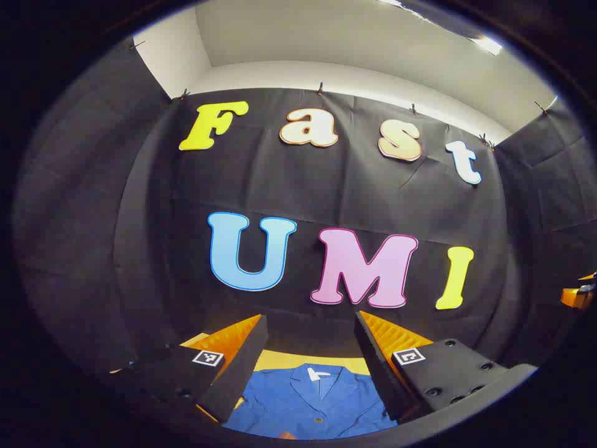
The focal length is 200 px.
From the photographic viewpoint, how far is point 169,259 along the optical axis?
0.691 m

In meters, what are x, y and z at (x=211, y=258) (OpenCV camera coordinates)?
(-0.327, 0.143, 0.681)

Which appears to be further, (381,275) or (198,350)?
(381,275)

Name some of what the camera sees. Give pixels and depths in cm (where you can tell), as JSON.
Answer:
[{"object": "blue collared garment", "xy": [309, 404]}, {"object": "yellow table", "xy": [315, 361], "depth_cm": 63.6}]

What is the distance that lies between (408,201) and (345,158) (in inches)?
11.49

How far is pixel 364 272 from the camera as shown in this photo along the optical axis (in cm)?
64.3

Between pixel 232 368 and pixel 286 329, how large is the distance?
70.4cm

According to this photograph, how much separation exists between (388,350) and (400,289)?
2.243 feet

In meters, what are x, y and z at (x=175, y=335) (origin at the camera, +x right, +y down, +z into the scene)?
(-0.602, 0.593, 0.668)

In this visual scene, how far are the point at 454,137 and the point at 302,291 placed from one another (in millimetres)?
1060

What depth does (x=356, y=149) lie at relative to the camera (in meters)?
0.670

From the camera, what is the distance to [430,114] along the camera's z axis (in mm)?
663

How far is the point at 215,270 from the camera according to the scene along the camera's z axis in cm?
67.6

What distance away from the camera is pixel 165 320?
662mm

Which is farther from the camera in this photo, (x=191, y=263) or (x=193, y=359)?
(x=191, y=263)

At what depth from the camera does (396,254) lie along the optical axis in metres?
0.639

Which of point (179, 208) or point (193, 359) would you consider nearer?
point (193, 359)

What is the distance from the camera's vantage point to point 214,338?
0.095 metres
